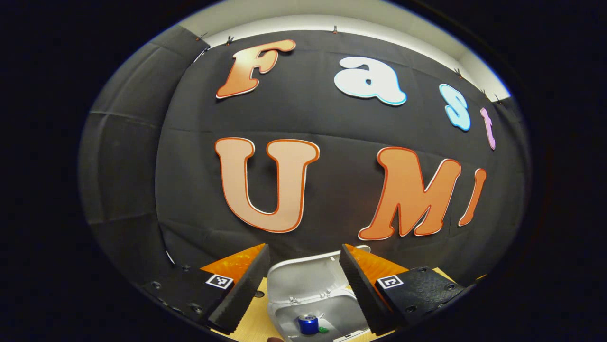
Distance of the spot at <336, 166> from the lens (millimeters)? Return JSON.
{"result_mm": 399}
I'd like the distance from the camera to the spot at <305, 248>. Report lengths in millimeters. Return JSON.
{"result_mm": 461}
Can you tell if the spot at <264, 80> is more than 930 millimetres away from the camera? Return JSON.
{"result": false}
Less than 1000 millimetres between the lens and the spot at <374, 171>? Return JSON.
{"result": true}
